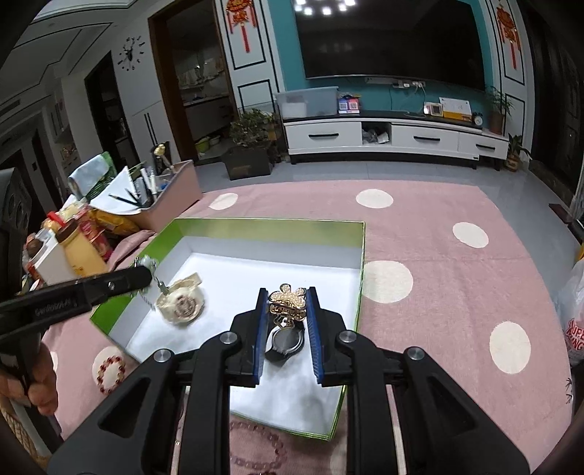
1. Depth of the spot at pixel (206, 176) from the viewer?
It's about 2.09 meters away.
2. how far is it the spot at pixel (230, 310) to the spot at pixel (216, 173)
Just about 2.09 meters.
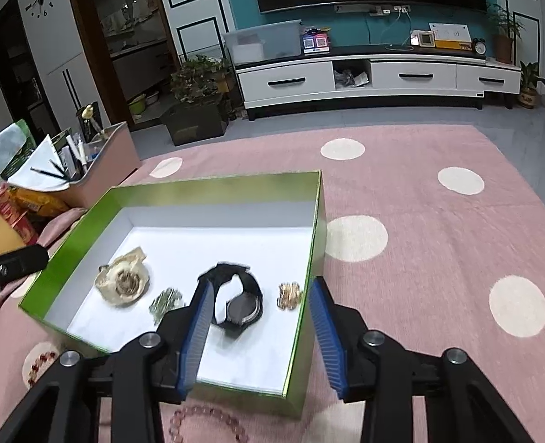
3. Depth of the spot at pixel (175, 393) from the viewer?
It's about 0.06 meters away.
4. how far is it the spot at pixel (206, 290) to the spot at pixel (285, 303)
Just about 0.14 meters.
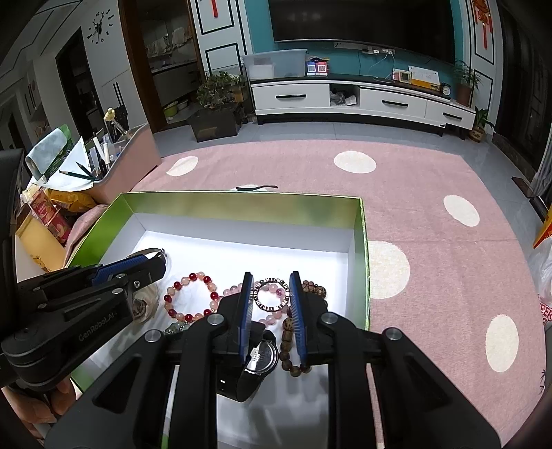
5. Depth of the spot at pixel (318, 320) from the viewer?
It's about 0.08 meters away.
6. how far is it the spot at pixel (371, 205) to the spot at pixel (161, 311)
Just about 0.27 meters.
